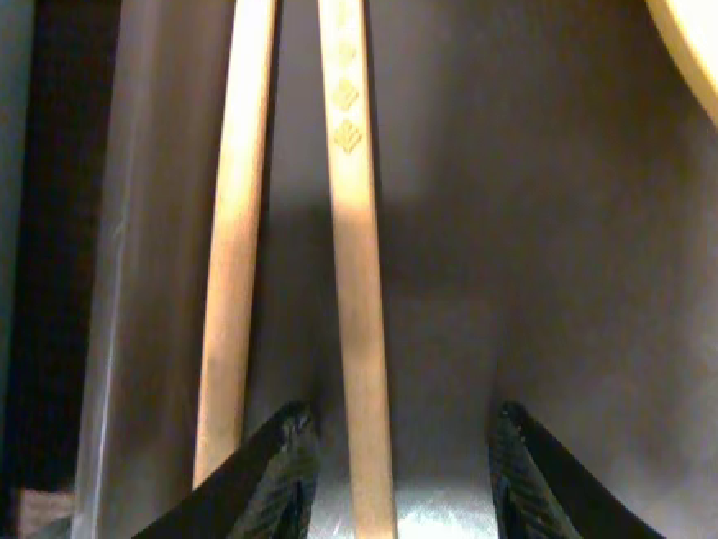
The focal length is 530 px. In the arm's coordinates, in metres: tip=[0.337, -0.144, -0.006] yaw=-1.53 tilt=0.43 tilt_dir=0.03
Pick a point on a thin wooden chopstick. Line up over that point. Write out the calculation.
Thin wooden chopstick: pixel (236, 205)
Where the gripper would land: (391, 433)
Offset right in the picture ≈ -0.027 m
Offset up in the picture ≈ 0.040 m
Picture right, in the arm's axes = (cos(yaw), sin(yaw)) = (cos(-1.53), sin(-1.53)) = (0.041, -0.999)
Picture up, in the arm's axes = (-sin(yaw), cos(yaw)) = (0.999, 0.041)
Move = offset right × picture right + offset up × picture up = -0.027 × (0.041, -0.999) + 0.040 × (0.999, 0.041) = (0.039, 0.029) m
Goal = tip + move = (0.337, -0.144) + (0.039, 0.029) = (0.376, -0.115) m
Distance to move = √(0.039² + 0.029²) = 0.049 m
Lined up before moving (within 0.02 m)? 0.049 ≥ 0.02, so no
